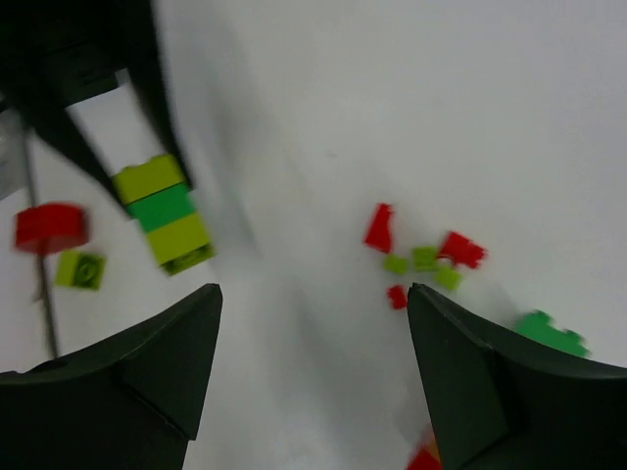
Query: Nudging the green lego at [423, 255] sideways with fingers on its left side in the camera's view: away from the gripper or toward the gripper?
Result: Away from the gripper.
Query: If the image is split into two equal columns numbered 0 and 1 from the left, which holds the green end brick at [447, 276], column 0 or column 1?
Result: Column 1.
